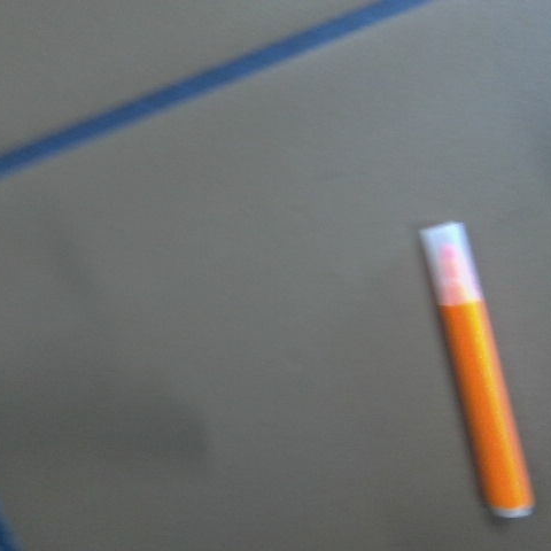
How far off is the pen seen at <479, 375> from whoever took this picture (cm)? Answer in a sentence. Answer: The camera is 24.4 centimeters from the pen seen at <479, 375>.
To pick up the pen seen at <479, 375>, how wide is it across (cm)? Tell me briefly. Answer: Roughly 2.0 centimeters.
